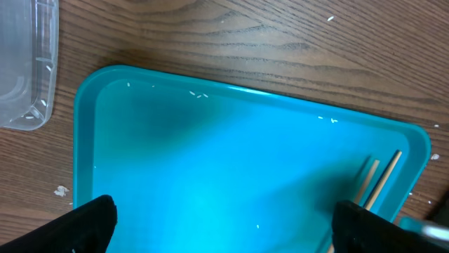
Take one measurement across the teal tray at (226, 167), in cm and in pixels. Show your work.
True size: about 41.6 cm
Edge pixels: (73, 158), (425, 161)
Apparent size = sqrt((425 - 73)^2 + (161 - 158)^2) = 352 px
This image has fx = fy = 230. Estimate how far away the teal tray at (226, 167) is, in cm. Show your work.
Distance = focal length * true size / apparent size = 230 * 41.6 / 352 = 27.2 cm
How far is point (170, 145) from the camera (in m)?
0.256
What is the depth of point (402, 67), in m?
0.253
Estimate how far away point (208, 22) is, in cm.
21.8
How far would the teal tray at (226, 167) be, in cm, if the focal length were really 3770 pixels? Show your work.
Distance = focal length * true size / apparent size = 3770 * 41.6 / 352 = 445.5 cm
